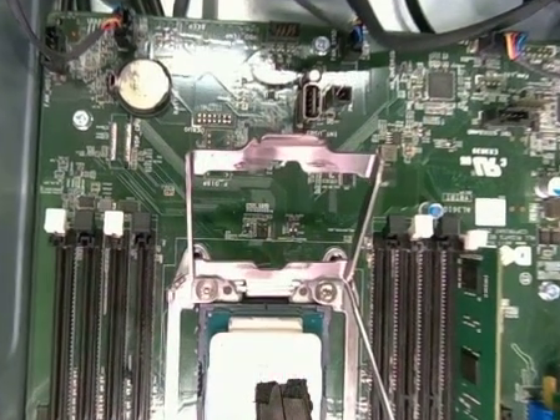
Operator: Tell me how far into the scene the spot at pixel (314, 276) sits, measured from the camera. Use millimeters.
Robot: 198 millimeters
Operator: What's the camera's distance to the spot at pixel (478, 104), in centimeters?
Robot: 21.3 centimeters
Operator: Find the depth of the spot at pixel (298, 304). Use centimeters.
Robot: 19.5 centimeters
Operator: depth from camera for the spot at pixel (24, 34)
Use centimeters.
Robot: 17.4 centimeters
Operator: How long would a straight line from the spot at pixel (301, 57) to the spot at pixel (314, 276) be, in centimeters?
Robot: 8.9 centimeters
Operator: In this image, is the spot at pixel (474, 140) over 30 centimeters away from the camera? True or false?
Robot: false
